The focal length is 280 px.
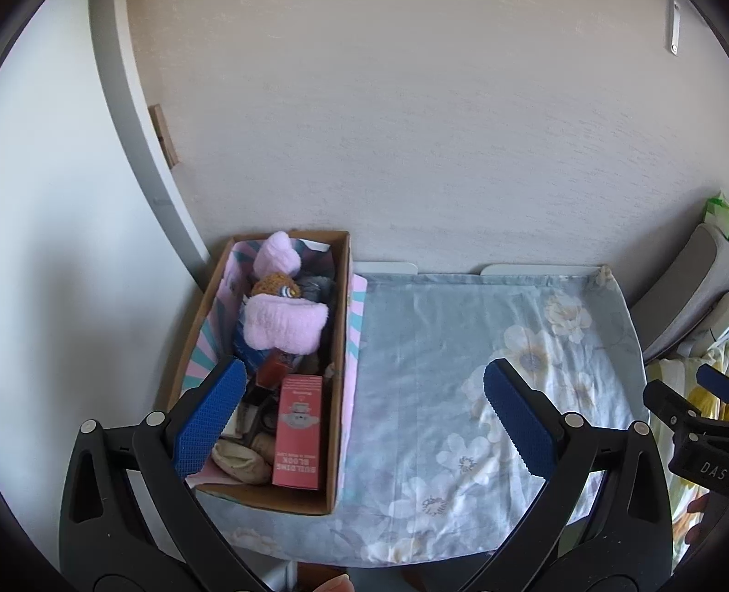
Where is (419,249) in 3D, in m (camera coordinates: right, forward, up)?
(0.080, 0.401, 0.067)

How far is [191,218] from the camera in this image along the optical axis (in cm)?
31.9

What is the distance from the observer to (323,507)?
198 millimetres

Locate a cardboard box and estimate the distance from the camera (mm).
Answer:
(341, 366), 275 mm

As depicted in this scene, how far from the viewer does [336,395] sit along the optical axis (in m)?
0.256

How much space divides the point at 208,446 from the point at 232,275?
0.324 metres

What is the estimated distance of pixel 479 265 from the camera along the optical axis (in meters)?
0.428

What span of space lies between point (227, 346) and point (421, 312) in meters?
0.288

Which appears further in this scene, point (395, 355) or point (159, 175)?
point (395, 355)

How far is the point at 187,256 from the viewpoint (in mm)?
324

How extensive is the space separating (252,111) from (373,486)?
45.4 cm

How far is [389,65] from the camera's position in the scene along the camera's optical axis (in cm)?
20.4

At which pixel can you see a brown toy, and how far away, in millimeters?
[272,287], 320 millimeters

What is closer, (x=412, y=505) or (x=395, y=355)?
(x=412, y=505)

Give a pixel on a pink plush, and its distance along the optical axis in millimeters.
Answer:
[282, 327], 278 millimeters

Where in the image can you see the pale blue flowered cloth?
[477, 389]

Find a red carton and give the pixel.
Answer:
(299, 432)

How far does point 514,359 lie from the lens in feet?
1.304

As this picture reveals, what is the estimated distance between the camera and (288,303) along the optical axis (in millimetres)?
293

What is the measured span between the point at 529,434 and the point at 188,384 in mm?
313

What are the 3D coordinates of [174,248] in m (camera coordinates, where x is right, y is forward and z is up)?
(-0.248, 0.305, 0.062)
